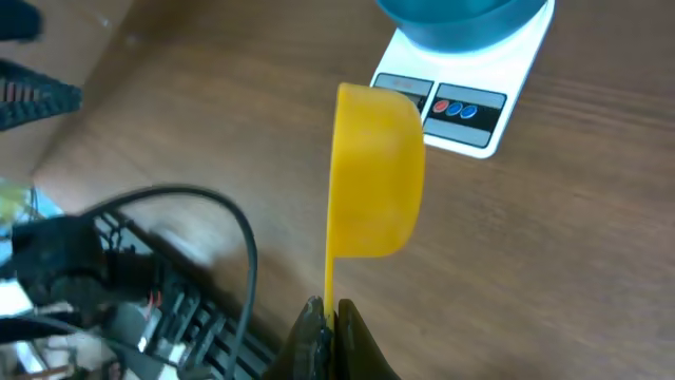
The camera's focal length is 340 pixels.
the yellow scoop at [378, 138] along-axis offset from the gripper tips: 2.4 centimetres
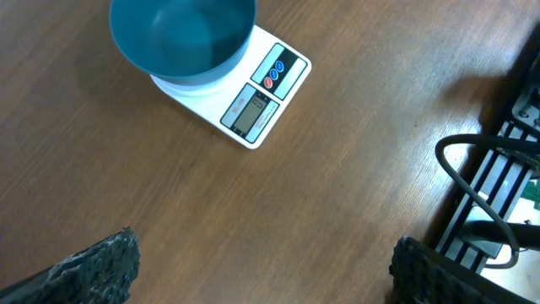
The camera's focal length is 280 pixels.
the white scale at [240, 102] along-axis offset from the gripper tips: 29.6 centimetres
